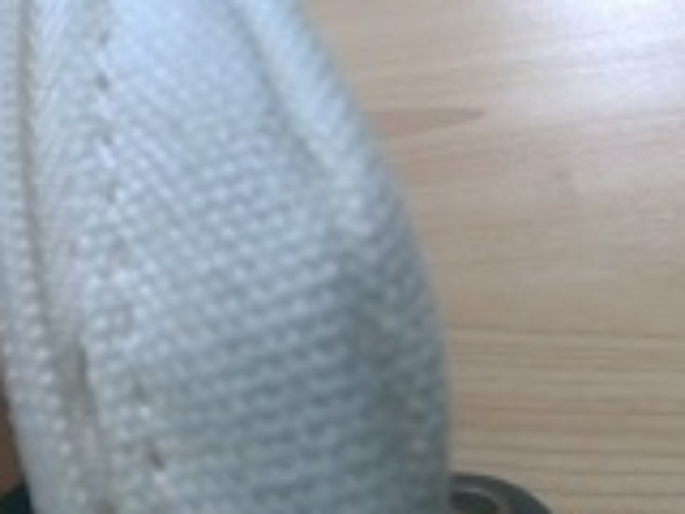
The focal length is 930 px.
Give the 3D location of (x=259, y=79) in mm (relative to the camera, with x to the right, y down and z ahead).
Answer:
(-6, -12, 65)

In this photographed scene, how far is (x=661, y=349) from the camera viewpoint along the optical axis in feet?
0.56

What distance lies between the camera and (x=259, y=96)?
6.5cm

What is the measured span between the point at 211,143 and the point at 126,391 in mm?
18

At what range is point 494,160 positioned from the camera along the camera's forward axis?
0.21 m

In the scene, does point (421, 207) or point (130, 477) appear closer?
point (130, 477)

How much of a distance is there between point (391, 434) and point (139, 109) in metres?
0.03

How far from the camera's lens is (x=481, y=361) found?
17.4 cm

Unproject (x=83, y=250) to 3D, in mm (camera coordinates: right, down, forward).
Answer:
(-17, 0, 59)

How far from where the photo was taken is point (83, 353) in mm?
58

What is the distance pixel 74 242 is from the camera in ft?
0.20

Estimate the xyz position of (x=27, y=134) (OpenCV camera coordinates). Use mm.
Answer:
(-22, -9, 62)

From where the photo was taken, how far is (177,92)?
64 mm

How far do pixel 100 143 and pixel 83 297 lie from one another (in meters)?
0.01

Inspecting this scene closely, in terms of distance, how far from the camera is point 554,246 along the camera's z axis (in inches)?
7.50

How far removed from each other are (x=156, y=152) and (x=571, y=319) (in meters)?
0.13

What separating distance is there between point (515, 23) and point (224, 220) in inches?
7.67

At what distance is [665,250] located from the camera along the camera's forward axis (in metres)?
0.18

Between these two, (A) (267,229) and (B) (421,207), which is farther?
(B) (421,207)
